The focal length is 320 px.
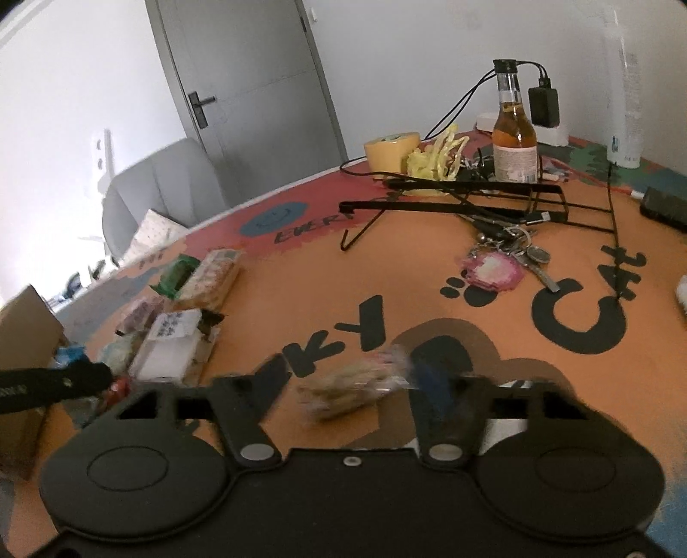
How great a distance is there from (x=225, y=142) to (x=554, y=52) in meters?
1.73

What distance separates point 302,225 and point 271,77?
1.70 metres

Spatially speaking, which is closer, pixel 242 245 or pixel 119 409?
pixel 119 409

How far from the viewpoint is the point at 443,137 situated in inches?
12.41

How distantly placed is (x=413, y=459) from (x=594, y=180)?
40.5 centimetres

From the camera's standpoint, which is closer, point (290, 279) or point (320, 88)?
point (290, 279)

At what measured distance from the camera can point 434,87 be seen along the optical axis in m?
0.83

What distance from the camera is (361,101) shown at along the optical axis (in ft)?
4.52

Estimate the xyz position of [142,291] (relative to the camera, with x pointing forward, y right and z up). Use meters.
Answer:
(0.356, -0.274, -0.010)

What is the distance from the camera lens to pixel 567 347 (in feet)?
0.49

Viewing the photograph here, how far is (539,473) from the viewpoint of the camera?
0.146 feet

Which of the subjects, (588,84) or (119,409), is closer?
(119,409)

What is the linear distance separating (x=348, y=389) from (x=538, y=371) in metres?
0.10

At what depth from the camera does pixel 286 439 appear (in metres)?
0.15

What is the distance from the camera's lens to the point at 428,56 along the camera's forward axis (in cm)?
77.0

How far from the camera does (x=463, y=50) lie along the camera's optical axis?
2.063 ft

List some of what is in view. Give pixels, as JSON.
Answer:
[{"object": "blurred clear-wrapped snack", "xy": [348, 389]}]

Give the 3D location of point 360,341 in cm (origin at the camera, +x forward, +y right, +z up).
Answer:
(19.8, 0.5, -3.6)
